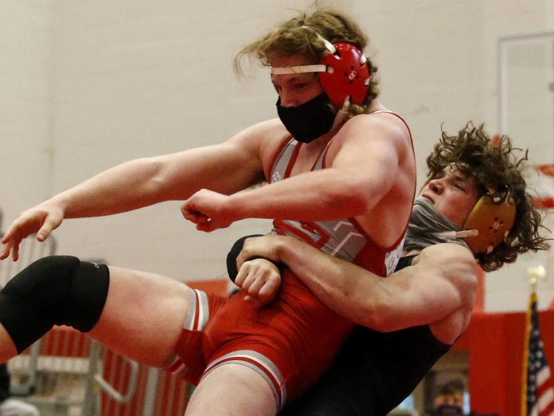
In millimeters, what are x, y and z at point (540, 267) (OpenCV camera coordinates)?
(2037, 461, 11993)

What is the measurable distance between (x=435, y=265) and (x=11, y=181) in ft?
41.7

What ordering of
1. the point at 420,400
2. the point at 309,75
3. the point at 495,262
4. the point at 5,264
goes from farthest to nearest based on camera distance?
the point at 5,264
the point at 420,400
the point at 495,262
the point at 309,75

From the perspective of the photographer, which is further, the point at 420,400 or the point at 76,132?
the point at 76,132

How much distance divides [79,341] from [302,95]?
9.75 m

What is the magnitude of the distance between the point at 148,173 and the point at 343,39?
2.25 feet

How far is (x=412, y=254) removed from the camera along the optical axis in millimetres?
4856

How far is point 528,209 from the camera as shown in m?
5.20

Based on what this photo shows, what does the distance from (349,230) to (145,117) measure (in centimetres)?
1252

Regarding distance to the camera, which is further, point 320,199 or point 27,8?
point 27,8

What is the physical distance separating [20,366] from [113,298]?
9.30 m

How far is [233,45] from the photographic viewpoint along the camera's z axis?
52.3 feet

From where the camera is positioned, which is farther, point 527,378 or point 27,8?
point 27,8

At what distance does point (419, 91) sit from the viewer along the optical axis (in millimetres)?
14334

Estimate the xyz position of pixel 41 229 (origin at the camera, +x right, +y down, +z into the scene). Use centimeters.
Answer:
(-57, 5, 376)

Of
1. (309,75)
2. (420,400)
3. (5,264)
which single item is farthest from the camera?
(5,264)

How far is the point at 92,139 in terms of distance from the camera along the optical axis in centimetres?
1680

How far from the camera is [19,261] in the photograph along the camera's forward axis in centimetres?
1487

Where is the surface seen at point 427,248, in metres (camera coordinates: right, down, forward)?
(0.44, 0.12, 4.54)

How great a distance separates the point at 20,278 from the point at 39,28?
14239mm

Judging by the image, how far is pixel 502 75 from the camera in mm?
12705

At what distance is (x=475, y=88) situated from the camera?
13956mm

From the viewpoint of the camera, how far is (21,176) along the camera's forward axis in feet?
55.1
